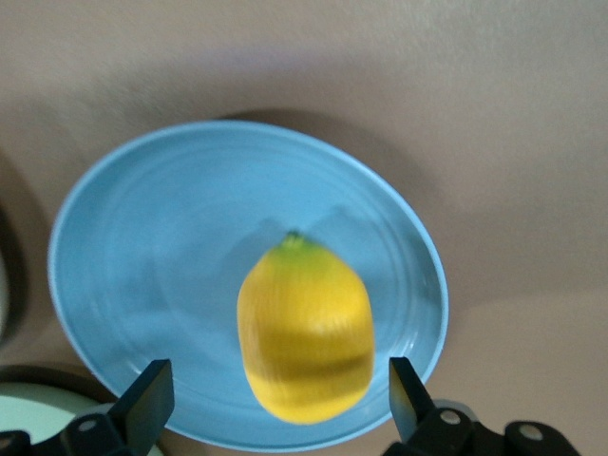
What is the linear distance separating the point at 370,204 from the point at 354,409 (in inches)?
4.94

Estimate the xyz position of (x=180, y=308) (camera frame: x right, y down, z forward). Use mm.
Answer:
(-74, 46, 213)

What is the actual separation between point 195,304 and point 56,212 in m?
0.093

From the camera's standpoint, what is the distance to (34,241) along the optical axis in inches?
8.39

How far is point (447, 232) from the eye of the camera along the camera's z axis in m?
0.186

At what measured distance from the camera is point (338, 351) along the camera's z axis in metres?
0.140

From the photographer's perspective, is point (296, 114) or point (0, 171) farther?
point (0, 171)

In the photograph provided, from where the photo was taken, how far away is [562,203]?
175 millimetres

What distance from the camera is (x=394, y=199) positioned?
0.515 feet

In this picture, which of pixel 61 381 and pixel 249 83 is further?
pixel 61 381

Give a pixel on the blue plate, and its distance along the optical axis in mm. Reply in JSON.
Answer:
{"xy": [162, 248], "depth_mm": 200}

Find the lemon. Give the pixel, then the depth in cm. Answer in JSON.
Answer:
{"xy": [304, 328], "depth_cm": 13.5}

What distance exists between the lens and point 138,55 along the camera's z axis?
0.166 meters

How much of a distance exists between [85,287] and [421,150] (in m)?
0.189

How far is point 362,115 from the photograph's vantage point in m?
0.167

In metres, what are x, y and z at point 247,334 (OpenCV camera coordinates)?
(-0.023, 0.041, 0.142)

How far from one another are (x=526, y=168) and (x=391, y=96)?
0.236ft

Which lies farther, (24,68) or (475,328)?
(475,328)

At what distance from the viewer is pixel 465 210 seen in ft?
0.592
